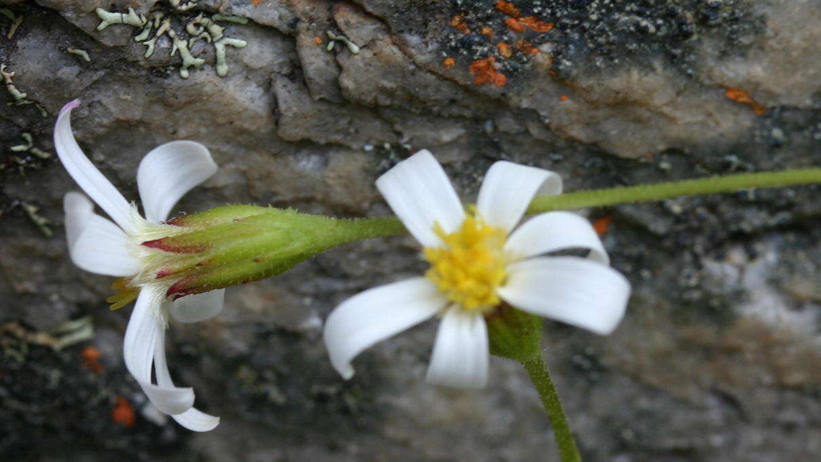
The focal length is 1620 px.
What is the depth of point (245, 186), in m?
0.10
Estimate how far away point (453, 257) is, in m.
0.09
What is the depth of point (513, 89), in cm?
10.0
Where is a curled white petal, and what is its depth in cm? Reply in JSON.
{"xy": [152, 353], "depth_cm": 9.2}
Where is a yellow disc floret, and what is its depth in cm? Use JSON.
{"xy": [469, 264], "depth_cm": 8.8}
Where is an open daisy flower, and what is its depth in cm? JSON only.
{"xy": [138, 254], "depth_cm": 9.1}
